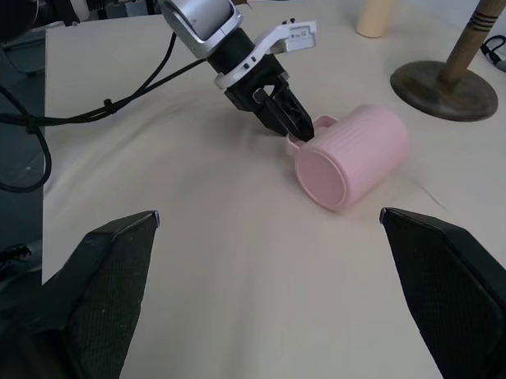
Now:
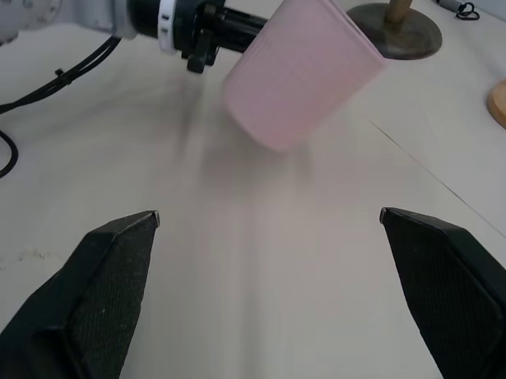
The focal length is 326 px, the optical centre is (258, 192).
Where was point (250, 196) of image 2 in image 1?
[290, 247]
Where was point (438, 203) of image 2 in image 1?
hidden
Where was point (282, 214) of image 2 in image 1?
[321, 271]
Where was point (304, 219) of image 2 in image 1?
[342, 279]
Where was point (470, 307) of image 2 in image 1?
on the gripper
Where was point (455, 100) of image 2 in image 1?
out of view
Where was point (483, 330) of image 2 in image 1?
on the gripper
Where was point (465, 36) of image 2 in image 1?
out of view
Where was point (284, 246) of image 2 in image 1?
[320, 304]
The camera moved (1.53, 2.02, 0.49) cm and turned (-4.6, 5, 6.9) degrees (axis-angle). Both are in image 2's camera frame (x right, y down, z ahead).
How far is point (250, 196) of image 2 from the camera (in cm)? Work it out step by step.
Match in image 1: (290, 247)
Lens distortion: small
Corrected for the turn = (290, 247) rotated by (4.6, -5, -6.9) degrees = (266, 218)
Disparity in y = 218 - 196 = 22 px
Pixels from centre = 218 - 192 = 26 px
Depth = (focal length · move down - pixels from centre · move ahead) / disparity = (326 · 2.02 - 26 · 0.49) / 22 = (658.52 - 12.74) / 22 = 645.78 / 22 = 29.4 cm
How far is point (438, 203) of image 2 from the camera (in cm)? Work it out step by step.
Match in image 1: hidden, so can't triangulate
Depth ≈ 30.9 cm
